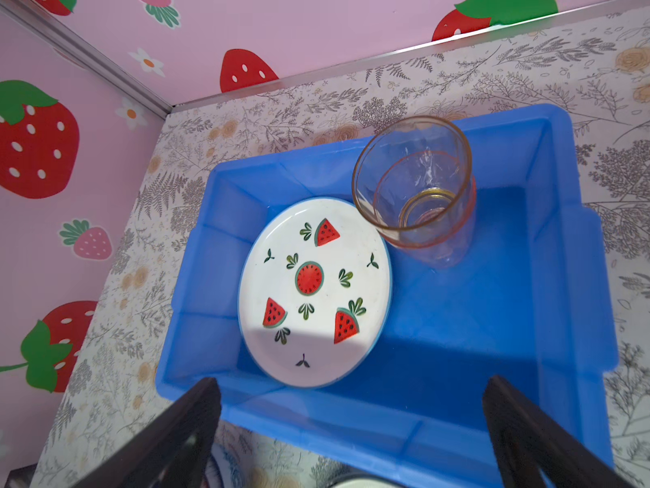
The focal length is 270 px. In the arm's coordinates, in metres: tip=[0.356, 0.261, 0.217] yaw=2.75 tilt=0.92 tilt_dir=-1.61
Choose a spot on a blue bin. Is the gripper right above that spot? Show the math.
Blue bin: at (512, 314)
Spot straight below the gripper: (433, 369)
Offset right in the picture: about 0.075 m
Offset up in the picture: about 0.044 m
Picture right, in the arm's axes = (cos(yaw), sin(yaw)) = (cos(2.75), sin(2.75)) = (-0.924, 0.382)
Picture up, in the arm's axes = (-sin(yaw), cos(yaw)) = (-0.382, -0.924)
Move = offset right * picture right + offset up * picture up = 0.075 * (-0.924, 0.382) + 0.044 * (-0.382, -0.924) = (-0.086, -0.012) m
Target = tip + move = (0.356, 0.261) + (-0.086, -0.012) = (0.270, 0.249) m
Length of the move = sqrt((-0.086)^2 + (-0.012)^2) = 0.087 m
Lined up (within 0.02 m)? 0.087 >= 0.02, so no
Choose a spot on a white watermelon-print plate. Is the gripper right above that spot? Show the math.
White watermelon-print plate: at (317, 271)
Spot straight below the gripper: (433, 369)
Offset right in the picture: about -0.124 m
Offset up in the picture: about 0.100 m
Picture right, in the arm's axes = (cos(yaw), sin(yaw)) = (cos(2.75), sin(2.75)) = (-0.924, 0.382)
Picture up, in the arm's axes = (-sin(yaw), cos(yaw)) = (-0.382, -0.924)
Move = offset right * picture right + offset up * picture up = -0.124 * (-0.924, 0.382) + 0.100 * (-0.382, -0.924) = (0.076, -0.140) m
Target = tip + move = (0.356, 0.261) + (0.076, -0.140) = (0.432, 0.121) m
Length of the move = sqrt(0.076^2 + (-0.140)^2) = 0.159 m
Lined up (within 0.02 m)? 0.159 >= 0.02, so no
